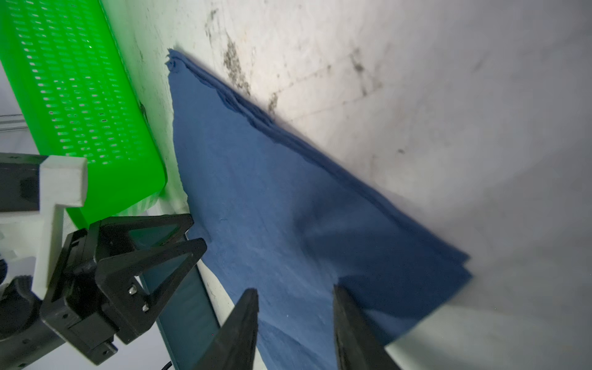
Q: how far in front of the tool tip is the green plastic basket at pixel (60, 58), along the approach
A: Around 23.4 cm to go.
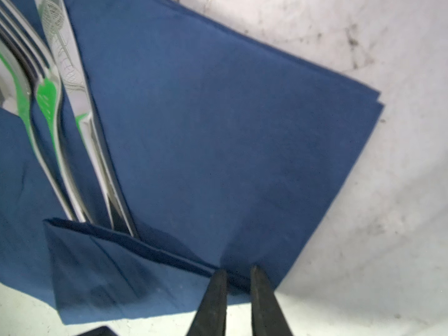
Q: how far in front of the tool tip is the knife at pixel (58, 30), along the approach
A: Around 5.2 cm to go.
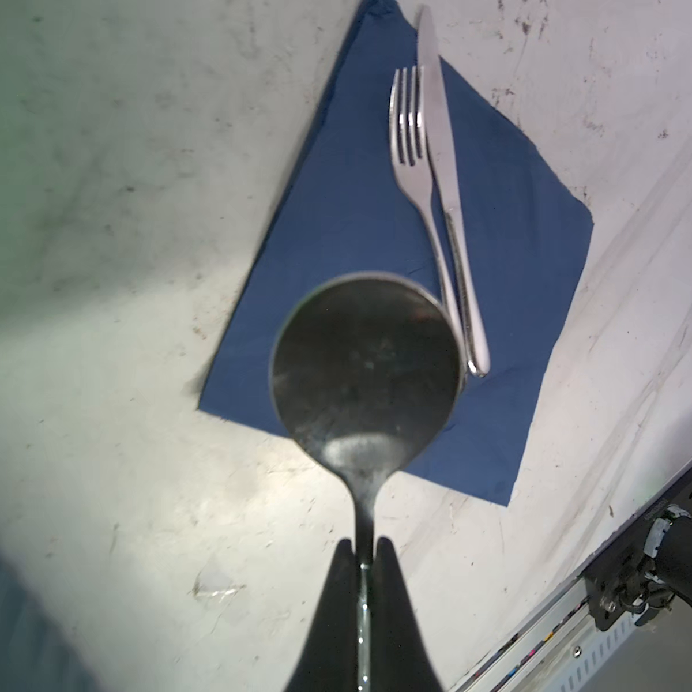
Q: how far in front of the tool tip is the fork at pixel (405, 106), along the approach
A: Around 16.4 cm to go.
